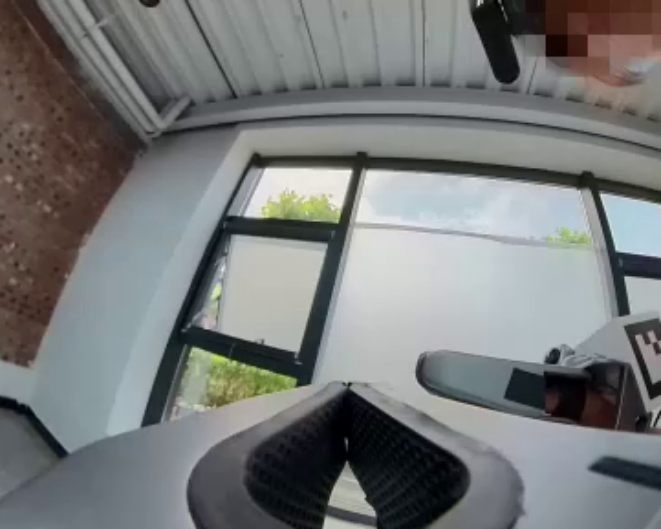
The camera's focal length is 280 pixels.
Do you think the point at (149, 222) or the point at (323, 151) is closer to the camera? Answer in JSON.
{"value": "point at (149, 222)"}
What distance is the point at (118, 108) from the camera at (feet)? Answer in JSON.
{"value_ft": 6.2}
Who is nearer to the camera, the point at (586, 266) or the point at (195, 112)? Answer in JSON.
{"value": "point at (586, 266)"}
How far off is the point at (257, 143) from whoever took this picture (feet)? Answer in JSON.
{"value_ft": 7.1}
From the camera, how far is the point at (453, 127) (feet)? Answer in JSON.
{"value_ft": 5.2}
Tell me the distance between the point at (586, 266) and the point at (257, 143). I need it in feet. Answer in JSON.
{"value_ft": 8.5}
